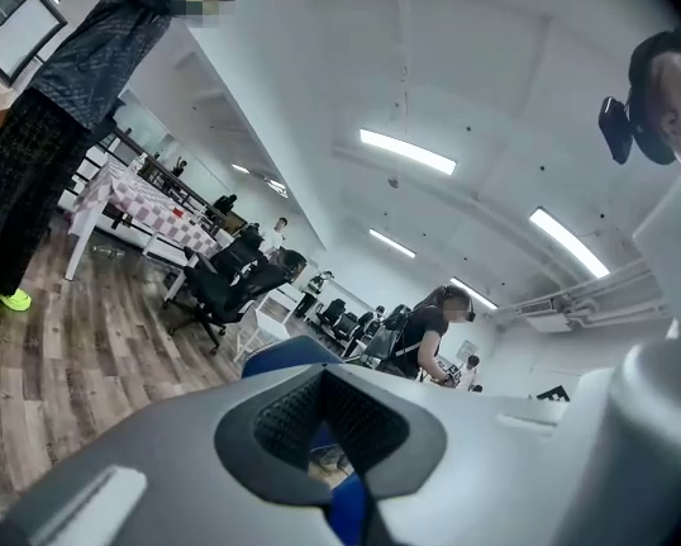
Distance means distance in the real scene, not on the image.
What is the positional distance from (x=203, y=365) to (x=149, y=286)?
0.990m

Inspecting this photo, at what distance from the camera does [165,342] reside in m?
1.001

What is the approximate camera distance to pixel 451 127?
201.9 cm

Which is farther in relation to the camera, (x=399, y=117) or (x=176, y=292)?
(x=399, y=117)

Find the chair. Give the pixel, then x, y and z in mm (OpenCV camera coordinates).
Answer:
[286, 356], at (-198, 315, 662)

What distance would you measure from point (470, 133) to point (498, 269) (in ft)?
9.356

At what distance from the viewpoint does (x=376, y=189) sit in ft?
13.132

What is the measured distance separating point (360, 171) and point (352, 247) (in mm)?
2468

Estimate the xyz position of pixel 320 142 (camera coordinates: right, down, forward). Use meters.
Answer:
(-0.339, -2.509, 3.217)

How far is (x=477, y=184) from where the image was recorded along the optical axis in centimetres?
247.3

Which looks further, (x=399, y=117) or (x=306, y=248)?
(x=306, y=248)

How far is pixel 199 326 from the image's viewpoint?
4.963ft

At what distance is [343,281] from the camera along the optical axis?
18.077 ft

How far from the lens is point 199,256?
121.9 centimetres

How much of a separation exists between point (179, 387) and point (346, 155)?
431.1 centimetres

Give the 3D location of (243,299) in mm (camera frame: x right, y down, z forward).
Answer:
(-775, 217, 1408)

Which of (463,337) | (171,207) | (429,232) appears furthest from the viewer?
(463,337)

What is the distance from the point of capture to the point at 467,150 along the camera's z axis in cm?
214.5
